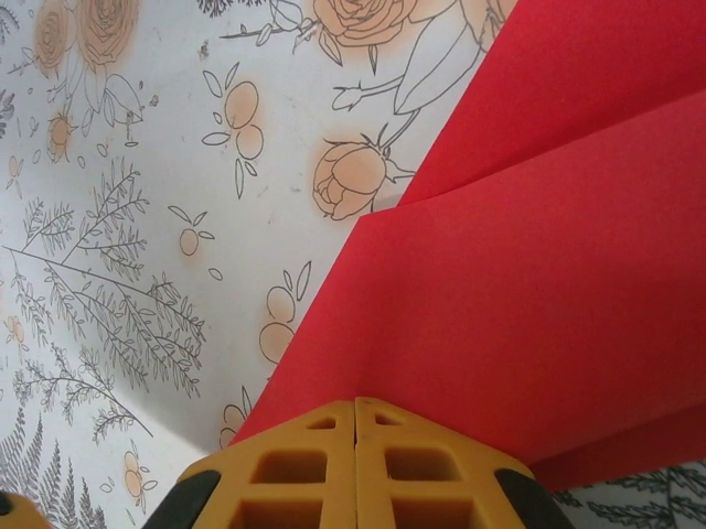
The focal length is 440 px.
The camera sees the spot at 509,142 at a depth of 71 millimetres.
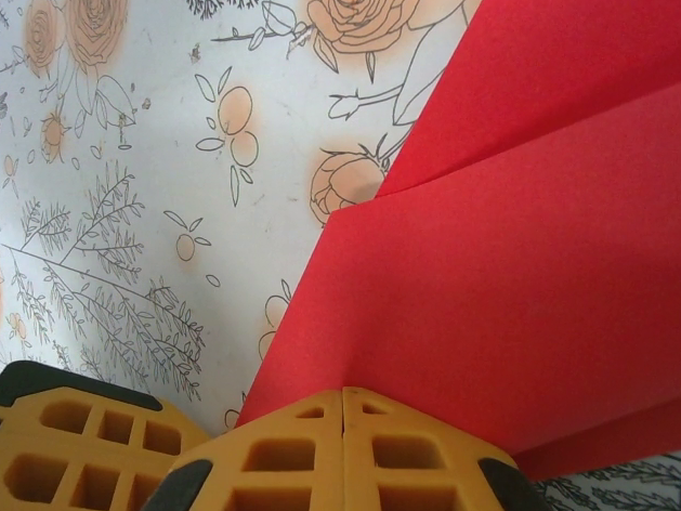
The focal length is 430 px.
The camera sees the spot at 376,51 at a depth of 83 millimetres.
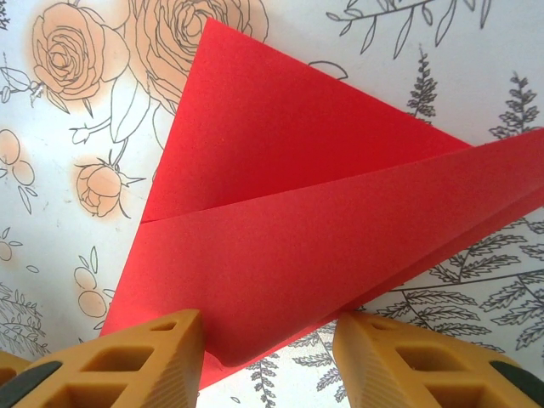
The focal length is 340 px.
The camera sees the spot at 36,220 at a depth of 118 millimetres.
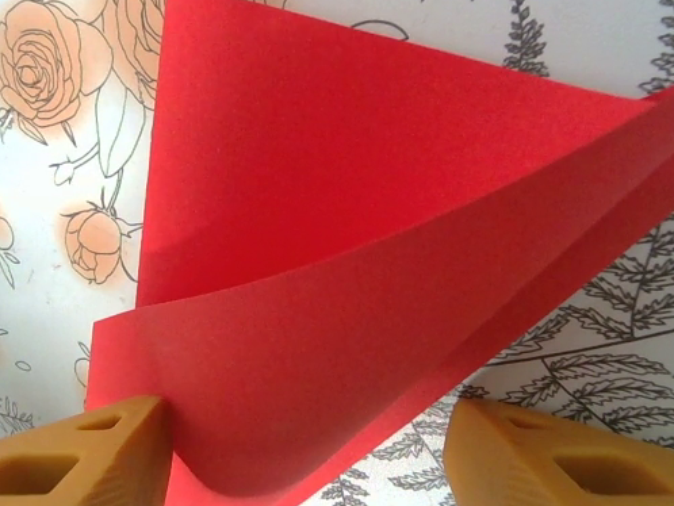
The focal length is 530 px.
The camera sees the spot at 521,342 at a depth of 85 millimetres.
